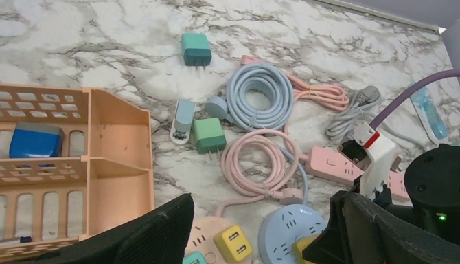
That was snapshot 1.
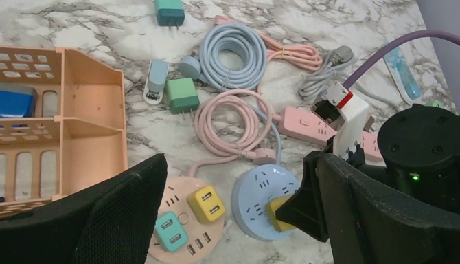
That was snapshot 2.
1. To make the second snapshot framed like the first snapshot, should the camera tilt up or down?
up
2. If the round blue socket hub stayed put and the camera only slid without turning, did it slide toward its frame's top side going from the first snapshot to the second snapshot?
no
